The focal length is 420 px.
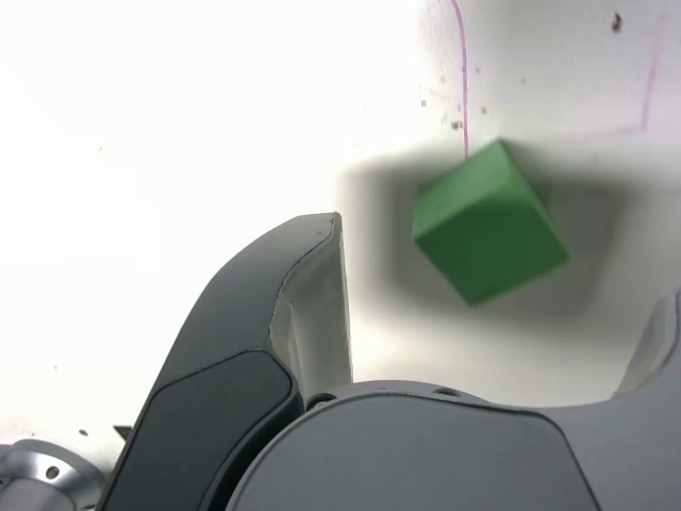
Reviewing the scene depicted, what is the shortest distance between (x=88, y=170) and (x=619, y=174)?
24.4 cm

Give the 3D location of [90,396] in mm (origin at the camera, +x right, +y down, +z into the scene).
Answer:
(-198, 113, 331)

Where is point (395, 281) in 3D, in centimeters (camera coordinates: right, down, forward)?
(2.9, 1.3, 21.1)

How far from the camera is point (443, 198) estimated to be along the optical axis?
0.159 m

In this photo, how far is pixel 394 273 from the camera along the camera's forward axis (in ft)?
0.683

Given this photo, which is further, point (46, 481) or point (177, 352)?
point (46, 481)

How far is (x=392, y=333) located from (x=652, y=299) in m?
0.124

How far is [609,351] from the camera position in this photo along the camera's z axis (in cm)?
20.8

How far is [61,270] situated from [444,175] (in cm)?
23.7

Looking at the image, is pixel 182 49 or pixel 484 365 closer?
pixel 182 49

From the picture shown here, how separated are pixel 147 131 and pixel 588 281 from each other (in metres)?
0.216

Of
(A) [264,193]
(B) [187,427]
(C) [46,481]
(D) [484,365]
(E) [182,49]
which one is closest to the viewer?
(B) [187,427]

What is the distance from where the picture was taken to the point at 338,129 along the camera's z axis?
0.174 m

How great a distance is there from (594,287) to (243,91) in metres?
0.180

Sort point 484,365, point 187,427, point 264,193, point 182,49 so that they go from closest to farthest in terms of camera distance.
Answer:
point 187,427
point 182,49
point 264,193
point 484,365

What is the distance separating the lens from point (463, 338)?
22.2cm

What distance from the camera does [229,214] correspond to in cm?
20.9

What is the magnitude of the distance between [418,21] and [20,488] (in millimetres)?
494

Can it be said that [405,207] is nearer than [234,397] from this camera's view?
No

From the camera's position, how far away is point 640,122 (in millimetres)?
151

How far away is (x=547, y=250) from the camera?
143 millimetres

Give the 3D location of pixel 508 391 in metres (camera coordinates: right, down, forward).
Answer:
(0.098, 0.077, 0.236)

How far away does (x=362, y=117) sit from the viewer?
17.0 cm
